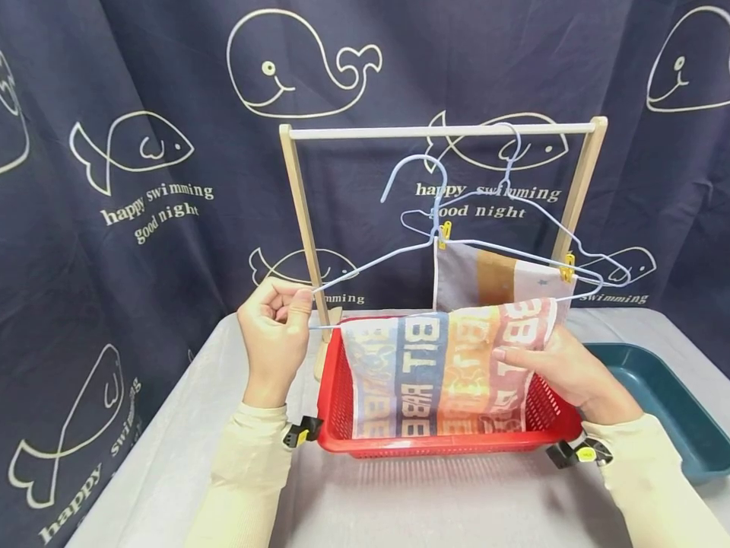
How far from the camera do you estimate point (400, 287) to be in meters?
0.791

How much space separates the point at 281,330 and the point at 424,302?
50.8 cm

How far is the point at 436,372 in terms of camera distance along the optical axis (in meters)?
0.450

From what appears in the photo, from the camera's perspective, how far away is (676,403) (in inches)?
20.34

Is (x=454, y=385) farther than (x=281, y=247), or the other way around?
(x=281, y=247)

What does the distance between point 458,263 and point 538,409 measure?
0.978 feet

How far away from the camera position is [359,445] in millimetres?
449

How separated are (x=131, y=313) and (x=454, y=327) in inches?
21.44

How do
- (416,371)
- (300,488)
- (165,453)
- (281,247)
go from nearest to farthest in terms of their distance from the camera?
(416,371), (300,488), (165,453), (281,247)

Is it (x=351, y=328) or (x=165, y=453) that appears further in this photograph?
(x=165, y=453)

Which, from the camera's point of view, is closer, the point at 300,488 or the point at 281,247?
the point at 300,488

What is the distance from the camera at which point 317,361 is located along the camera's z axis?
702mm

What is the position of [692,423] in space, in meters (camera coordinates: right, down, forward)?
(0.487, 0.248, 0.489)

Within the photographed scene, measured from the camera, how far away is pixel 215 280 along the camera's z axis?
83.1 centimetres

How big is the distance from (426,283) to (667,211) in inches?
18.92

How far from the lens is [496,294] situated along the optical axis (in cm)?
62.3

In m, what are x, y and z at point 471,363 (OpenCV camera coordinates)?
(0.135, 0.125, 0.441)

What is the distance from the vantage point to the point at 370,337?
42.6 centimetres

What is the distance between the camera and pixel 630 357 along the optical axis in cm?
58.0

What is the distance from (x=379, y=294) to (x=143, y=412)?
49.0cm

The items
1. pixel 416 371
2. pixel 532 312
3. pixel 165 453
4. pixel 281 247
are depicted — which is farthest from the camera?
pixel 281 247

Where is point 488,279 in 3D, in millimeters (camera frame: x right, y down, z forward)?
(218, 10, 615)

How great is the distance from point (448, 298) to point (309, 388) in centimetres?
32.0
